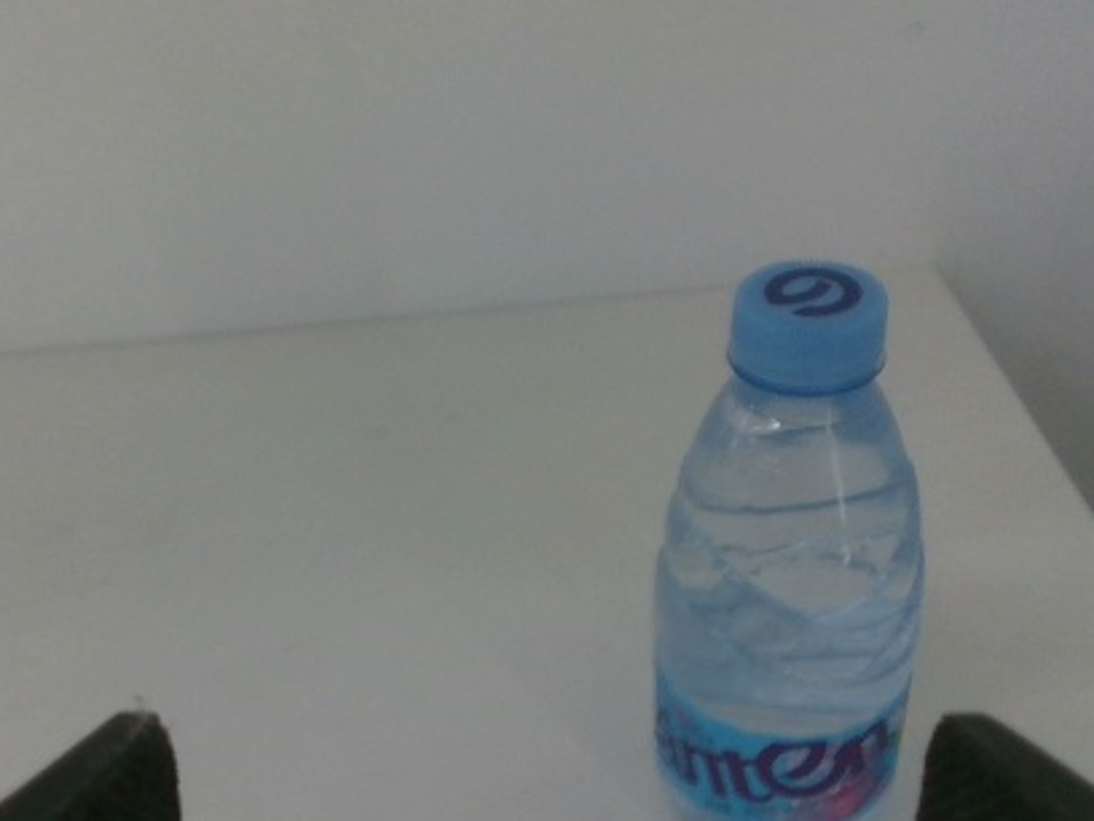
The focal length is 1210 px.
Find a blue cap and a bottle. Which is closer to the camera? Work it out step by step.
Blue cap: pixel (808, 350), depth ~ 24.5 cm
Bottle: pixel (789, 564), depth ~ 27.6 cm
Compare the depths: 24.5 < 27.6
Closer to the camera: blue cap
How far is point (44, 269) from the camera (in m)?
0.591
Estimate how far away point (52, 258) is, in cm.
58.7
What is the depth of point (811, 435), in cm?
26.1
